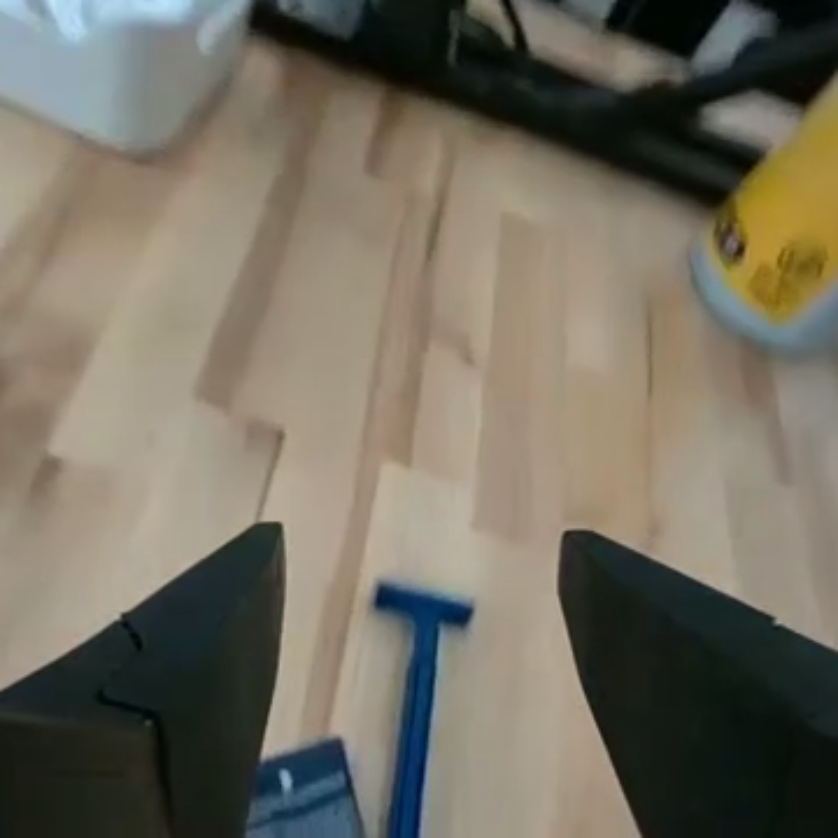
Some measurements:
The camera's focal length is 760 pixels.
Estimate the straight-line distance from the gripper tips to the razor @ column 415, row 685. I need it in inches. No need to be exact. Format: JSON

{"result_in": 7}

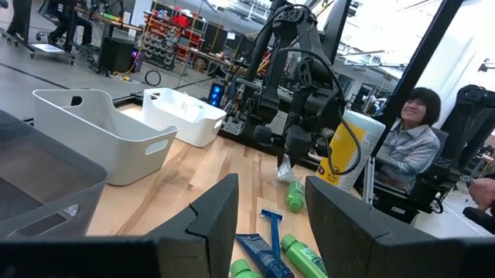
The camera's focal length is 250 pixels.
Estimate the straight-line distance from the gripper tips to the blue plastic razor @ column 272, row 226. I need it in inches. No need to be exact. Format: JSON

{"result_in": 13}

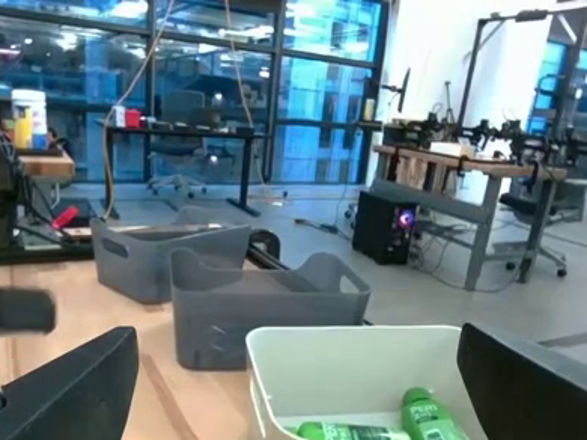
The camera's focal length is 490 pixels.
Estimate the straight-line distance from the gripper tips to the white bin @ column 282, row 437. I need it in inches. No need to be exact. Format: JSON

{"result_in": 7}

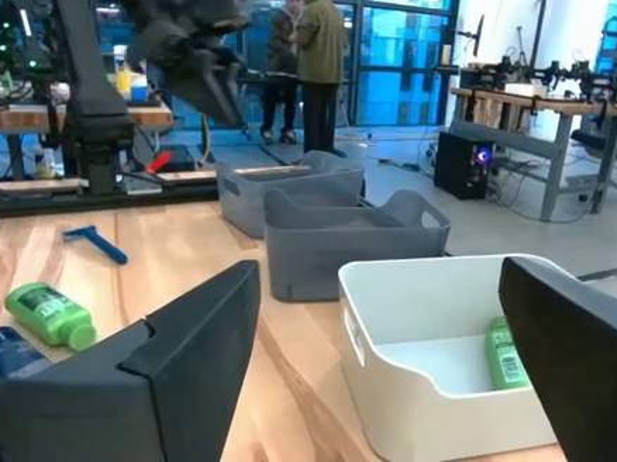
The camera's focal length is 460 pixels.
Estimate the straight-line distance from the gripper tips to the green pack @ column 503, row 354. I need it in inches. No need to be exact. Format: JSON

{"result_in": 11}

